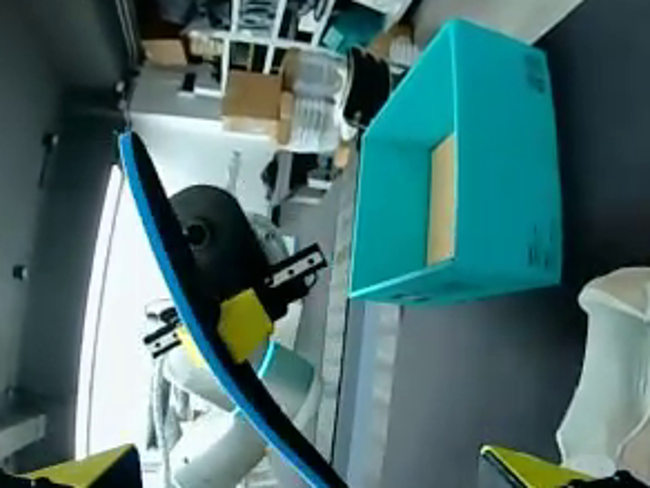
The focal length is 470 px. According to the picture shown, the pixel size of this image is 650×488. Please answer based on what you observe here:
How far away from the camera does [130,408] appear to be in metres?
4.327

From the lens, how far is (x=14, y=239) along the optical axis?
3.960 metres

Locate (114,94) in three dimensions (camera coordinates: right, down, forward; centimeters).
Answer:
(-240.0, -176.7, 483.8)

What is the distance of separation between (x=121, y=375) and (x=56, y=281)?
122.4 centimetres

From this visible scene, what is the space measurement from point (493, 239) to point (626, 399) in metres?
0.203

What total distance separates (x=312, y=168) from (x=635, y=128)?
336.5cm

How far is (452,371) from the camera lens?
2.172ft

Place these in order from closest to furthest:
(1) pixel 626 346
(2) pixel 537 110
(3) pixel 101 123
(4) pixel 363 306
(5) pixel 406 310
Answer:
(1) pixel 626 346
(2) pixel 537 110
(5) pixel 406 310
(4) pixel 363 306
(3) pixel 101 123

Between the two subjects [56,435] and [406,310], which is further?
[56,435]

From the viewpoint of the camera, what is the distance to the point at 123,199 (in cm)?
478.5

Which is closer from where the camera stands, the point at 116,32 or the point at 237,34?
the point at 237,34

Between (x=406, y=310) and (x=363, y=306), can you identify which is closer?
(x=406, y=310)

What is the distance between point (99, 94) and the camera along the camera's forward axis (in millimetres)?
4803

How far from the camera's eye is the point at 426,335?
30.78 inches

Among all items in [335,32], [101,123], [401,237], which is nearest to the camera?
[401,237]

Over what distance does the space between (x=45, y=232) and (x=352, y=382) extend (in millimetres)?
4469

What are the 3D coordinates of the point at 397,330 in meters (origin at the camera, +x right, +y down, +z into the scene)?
(0.145, 0.172, 0.914)

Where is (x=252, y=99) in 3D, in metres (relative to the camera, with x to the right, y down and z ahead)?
(-0.434, -0.888, 2.744)

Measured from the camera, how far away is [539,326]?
48.2 centimetres

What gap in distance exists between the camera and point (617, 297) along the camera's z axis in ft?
0.825

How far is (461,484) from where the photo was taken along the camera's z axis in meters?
0.568

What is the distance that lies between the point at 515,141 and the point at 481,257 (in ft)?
0.469

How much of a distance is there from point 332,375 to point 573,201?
3.493 feet
